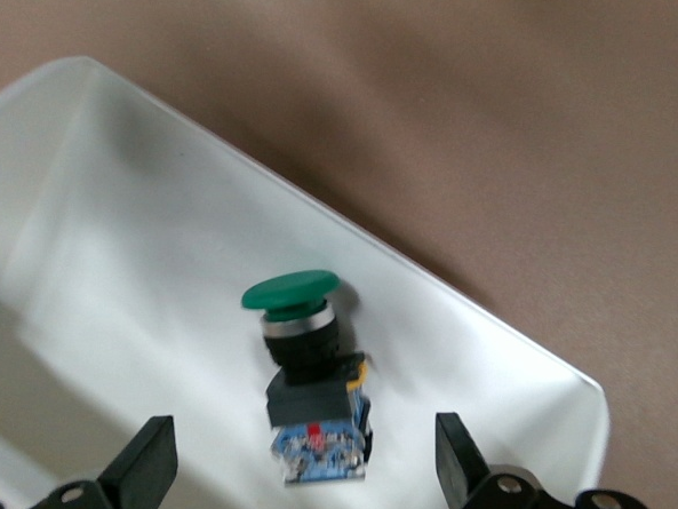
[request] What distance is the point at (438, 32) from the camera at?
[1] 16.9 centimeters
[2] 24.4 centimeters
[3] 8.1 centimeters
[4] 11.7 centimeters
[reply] 2
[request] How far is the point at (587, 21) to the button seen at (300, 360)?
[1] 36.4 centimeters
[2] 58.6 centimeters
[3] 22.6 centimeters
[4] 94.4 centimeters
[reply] 3
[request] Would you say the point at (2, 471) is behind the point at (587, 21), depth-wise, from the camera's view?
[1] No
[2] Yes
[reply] 1
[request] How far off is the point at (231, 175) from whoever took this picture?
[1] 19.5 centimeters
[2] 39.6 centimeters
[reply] 1
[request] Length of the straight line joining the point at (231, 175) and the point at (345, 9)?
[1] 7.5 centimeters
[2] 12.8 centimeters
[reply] 2
